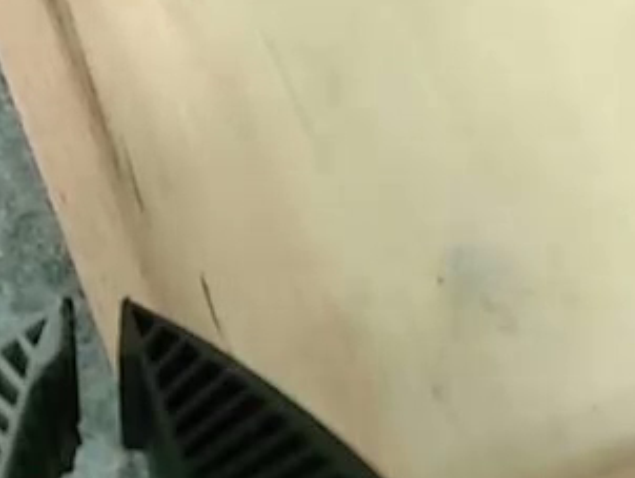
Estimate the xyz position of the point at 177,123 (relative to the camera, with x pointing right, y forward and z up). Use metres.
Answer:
(-0.022, 0.147, 0.018)

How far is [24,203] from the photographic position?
0.15 meters

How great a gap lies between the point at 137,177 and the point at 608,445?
0.08 m

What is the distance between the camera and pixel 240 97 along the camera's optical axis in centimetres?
14.8

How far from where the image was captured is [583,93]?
151 millimetres

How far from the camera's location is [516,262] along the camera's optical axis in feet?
0.49

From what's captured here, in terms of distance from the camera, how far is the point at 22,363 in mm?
113

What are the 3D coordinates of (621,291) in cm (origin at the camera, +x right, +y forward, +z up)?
(4.4, 15.0, -0.8)

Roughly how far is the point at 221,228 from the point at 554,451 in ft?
0.19

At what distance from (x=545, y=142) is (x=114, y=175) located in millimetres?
66

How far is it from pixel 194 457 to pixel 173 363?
18 mm

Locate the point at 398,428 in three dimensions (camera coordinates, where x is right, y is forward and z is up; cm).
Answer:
(1.2, 14.7, -2.8)

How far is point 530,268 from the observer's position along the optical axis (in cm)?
14.9

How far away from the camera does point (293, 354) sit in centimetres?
14.7

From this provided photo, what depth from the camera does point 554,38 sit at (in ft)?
0.49

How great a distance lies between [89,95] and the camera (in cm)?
14.4
